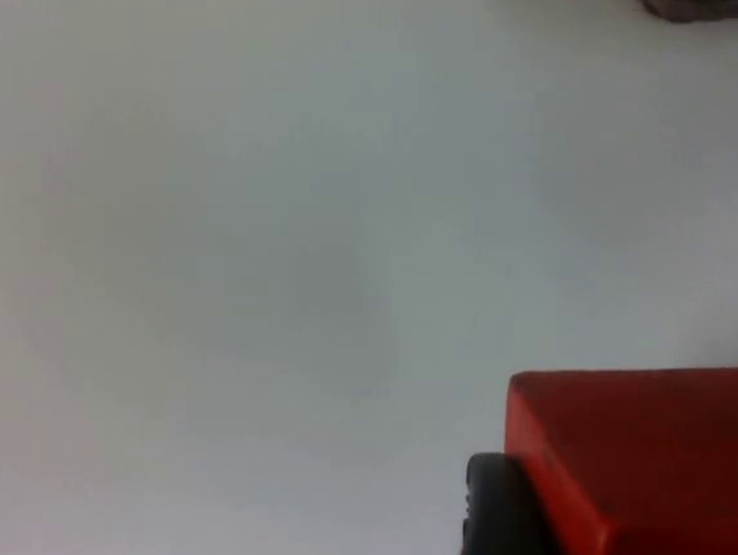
how far the red cube at (653, 469) from point (37, 25)
A rough figure will do. -> Approximately 11 in.
how far point (596, 396) from point (465, 249)
A rough figure will do. -> Approximately 7 in.
how far point (511, 248) from point (733, 62)
A rough figure will do. -> Approximately 4 in.
how far point (609, 279) from point (335, 527)
A rough figure will do. -> Approximately 5 in.
I need to know which of point (37, 25) and point (596, 396) is farther from the camera. -> Point (37, 25).
Tell me the distance from the camera to the red cube at (653, 469). A rough figure will do. -> Approximately 4 in.
